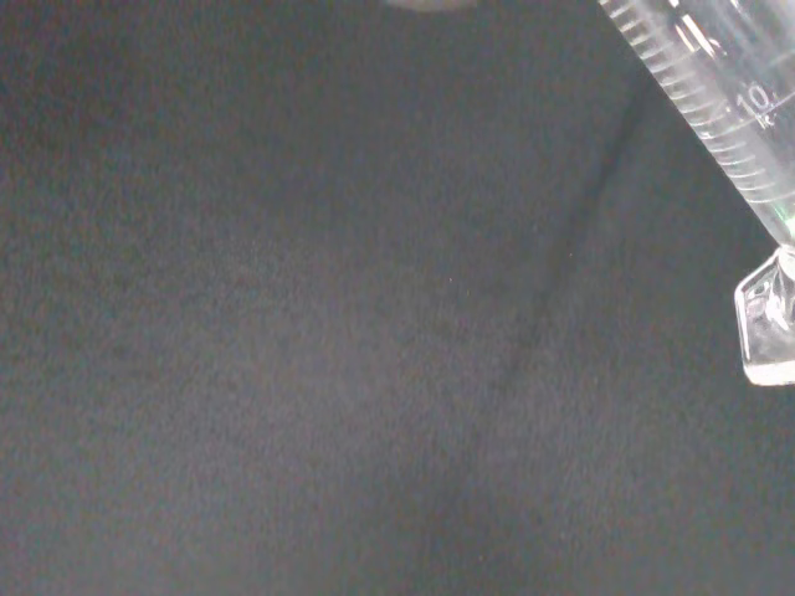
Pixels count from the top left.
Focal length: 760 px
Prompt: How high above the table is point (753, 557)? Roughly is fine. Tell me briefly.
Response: It's 0 cm up.

